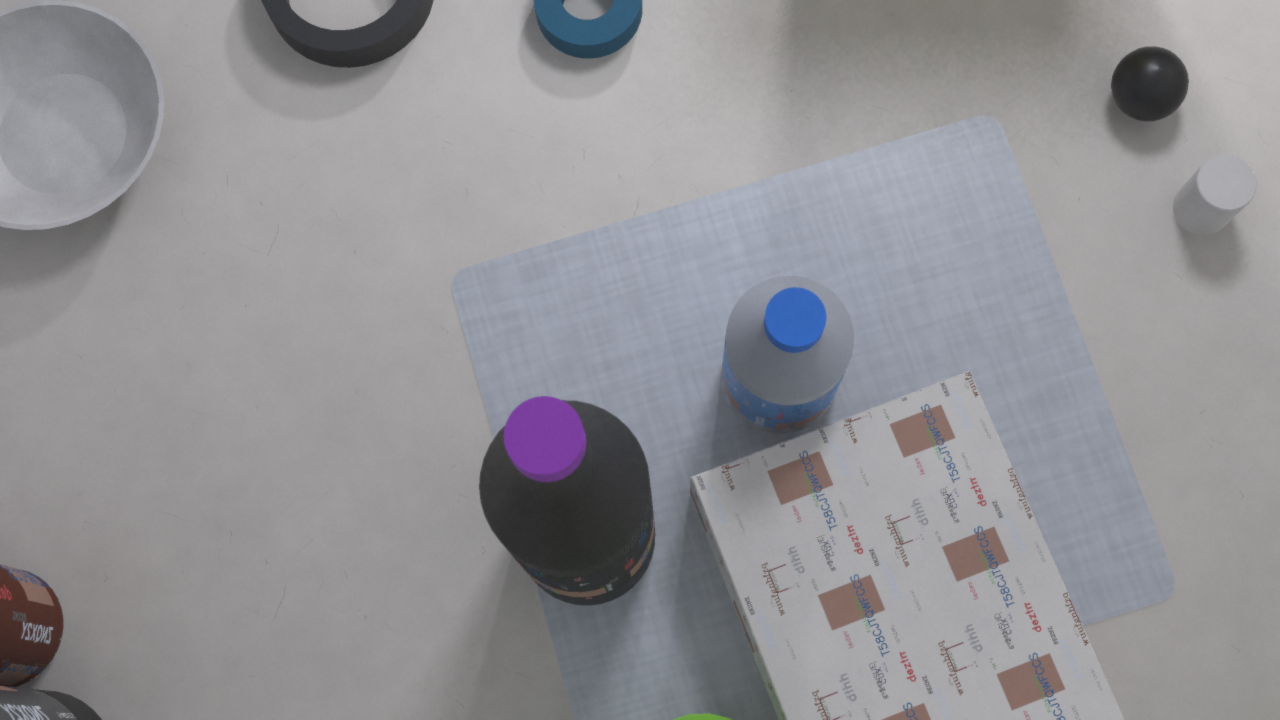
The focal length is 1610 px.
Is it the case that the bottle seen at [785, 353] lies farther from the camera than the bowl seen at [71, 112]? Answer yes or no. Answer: No.
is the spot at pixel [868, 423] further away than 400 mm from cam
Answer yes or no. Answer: Yes.
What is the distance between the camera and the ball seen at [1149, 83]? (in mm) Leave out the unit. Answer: 910
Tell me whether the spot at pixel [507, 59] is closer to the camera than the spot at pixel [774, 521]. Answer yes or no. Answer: No.
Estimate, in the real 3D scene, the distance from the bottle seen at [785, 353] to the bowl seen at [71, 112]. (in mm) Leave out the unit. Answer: 463
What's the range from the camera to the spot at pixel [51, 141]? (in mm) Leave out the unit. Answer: 955
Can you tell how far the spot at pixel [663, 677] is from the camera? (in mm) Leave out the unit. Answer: 878
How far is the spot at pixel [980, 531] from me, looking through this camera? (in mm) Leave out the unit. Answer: 836
